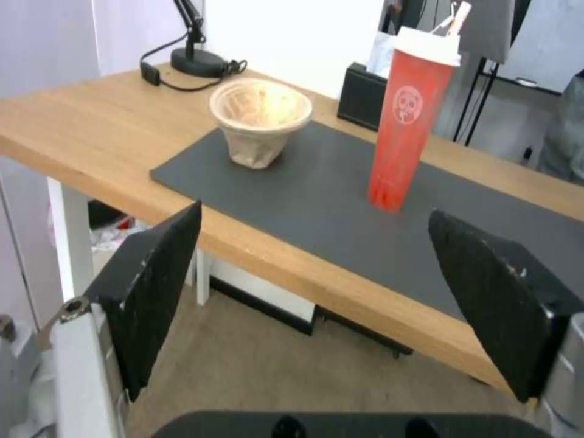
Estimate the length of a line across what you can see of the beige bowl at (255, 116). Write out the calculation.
Physical size ≈ 14.1 cm
Edge pixels: (222, 86), (285, 143)
Apparent size = √((285 - 222)² + (143 - 86)²) = 85 px
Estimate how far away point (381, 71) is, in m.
0.76
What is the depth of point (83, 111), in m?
0.49
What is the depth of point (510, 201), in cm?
61.2
